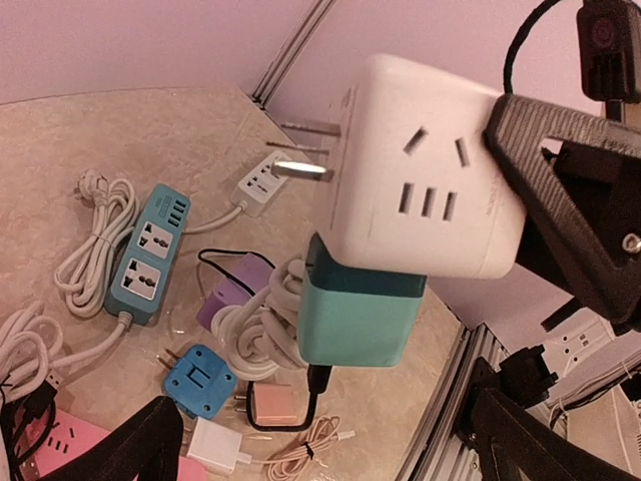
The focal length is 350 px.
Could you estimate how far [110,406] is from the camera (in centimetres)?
24.2

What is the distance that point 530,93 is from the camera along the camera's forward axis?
1.708 feet

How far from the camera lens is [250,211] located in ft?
1.629

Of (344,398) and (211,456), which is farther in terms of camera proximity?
(344,398)

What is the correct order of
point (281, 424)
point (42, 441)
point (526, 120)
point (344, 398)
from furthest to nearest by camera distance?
point (344, 398)
point (281, 424)
point (42, 441)
point (526, 120)

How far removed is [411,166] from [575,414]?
90.8cm

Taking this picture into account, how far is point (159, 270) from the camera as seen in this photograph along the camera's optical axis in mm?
323

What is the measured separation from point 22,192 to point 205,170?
0.887ft

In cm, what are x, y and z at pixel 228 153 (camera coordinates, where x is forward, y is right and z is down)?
(56.6, -15.5, -14.5)

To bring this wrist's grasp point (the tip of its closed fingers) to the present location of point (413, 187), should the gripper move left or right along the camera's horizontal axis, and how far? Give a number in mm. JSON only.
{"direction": "right", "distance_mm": 21}

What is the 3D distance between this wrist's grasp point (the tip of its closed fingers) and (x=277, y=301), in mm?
78

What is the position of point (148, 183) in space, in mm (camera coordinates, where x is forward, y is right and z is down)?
(424, -227, -75)

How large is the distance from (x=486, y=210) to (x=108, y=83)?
607 mm

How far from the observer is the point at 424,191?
3.33 inches

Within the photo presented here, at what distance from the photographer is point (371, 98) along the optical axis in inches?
3.07

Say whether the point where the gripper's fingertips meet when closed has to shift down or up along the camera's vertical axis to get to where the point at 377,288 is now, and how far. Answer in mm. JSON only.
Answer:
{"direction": "up", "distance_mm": 36}

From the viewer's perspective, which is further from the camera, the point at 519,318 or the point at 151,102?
the point at 519,318

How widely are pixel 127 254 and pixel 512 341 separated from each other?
752 mm

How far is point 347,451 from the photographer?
0.344 m

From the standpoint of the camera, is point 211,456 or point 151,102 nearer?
point 211,456

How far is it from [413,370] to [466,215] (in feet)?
1.507

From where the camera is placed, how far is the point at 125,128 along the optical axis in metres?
0.458

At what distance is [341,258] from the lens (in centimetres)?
9.0

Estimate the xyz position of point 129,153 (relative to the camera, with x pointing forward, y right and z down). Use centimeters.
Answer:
(43.4, -26.7, -12.1)

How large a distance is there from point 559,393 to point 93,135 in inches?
40.15

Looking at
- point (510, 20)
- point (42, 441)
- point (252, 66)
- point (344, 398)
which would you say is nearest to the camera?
point (42, 441)

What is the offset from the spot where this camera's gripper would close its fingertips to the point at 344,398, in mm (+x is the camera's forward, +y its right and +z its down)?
(297, 25, 135)
